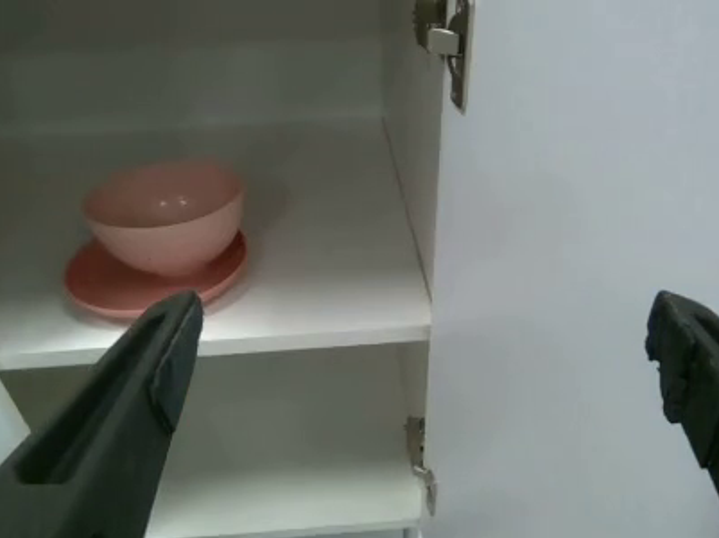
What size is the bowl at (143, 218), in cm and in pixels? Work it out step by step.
Real span ≈ 13.1 cm
Edges: (86, 218), (241, 218)
Span in the image = 241 − 86 = 155 px
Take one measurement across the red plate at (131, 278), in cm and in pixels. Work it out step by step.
Real span ≈ 15.8 cm
Edges: (65, 282), (240, 272)
Span in the image = √((240 − 65)² + (282 − 272)²) = 175 px
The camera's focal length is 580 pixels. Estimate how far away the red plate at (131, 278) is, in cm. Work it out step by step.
Depth = focal length × real span / span in the image = 580 × 15.8 / 175 = 52.4 cm
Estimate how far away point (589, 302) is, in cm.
24.2
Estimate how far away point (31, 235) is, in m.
0.59
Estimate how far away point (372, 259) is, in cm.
54.6
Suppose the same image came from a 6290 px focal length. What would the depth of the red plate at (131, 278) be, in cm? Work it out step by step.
Depth = focal length × real span / span in the image = 6290 × 15.8 / 175 = 567.9 cm
